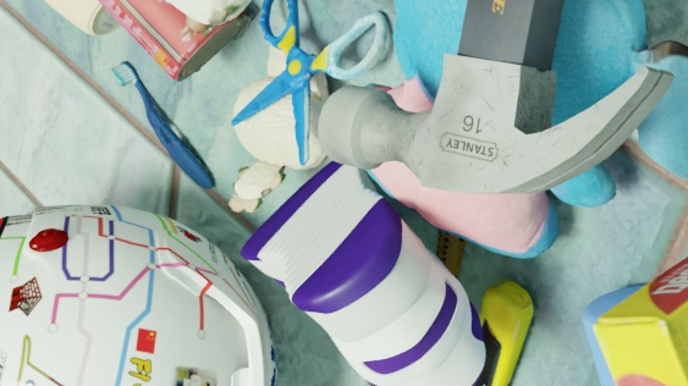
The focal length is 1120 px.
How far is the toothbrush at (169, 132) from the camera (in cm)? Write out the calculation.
Edges: (117, 65), (210, 189)
Physical size across the line of sight ≈ 12.0 cm
Apparent size = √((210 - 117)² + (189 - 65)²) = 155 px
Depth = focal length × physical size / apparent size = 1120 × 12.0 / 155 = 86.7 cm
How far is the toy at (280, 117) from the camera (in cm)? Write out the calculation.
Edges: (269, 50), (257, 209)
Physical size across the line of sight ≈ 10.2 cm
Apparent size = √((269 - 257)² + (209 - 50)²) = 159 px
Depth = focal length × physical size / apparent size = 1120 × 10.2 / 159 = 71.8 cm
